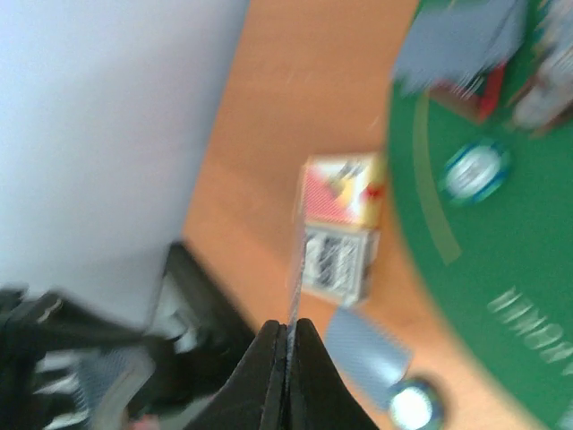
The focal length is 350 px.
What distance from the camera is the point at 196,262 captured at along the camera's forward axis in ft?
1.919

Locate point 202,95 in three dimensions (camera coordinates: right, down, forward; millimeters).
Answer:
(-148, -209, 614)

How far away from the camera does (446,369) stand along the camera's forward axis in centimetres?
25.7

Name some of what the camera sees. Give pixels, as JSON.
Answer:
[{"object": "single card", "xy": [293, 270]}]

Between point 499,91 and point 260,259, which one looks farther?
point 260,259

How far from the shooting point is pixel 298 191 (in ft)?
1.339

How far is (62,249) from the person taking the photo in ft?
1.910

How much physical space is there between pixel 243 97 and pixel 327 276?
0.327 meters

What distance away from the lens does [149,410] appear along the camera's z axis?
0.373 meters

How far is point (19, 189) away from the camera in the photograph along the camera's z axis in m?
0.516

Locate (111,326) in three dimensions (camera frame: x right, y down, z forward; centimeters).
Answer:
(-12.1, 7.7, 23.9)

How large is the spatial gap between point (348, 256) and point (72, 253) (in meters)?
0.507

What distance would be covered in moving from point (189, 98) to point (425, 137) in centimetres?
44.4

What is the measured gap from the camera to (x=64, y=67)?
492 mm

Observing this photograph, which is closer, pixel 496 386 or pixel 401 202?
pixel 496 386

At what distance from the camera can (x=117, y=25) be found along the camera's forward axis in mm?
508

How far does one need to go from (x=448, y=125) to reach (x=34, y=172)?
22.07 inches

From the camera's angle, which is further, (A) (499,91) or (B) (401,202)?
(B) (401,202)
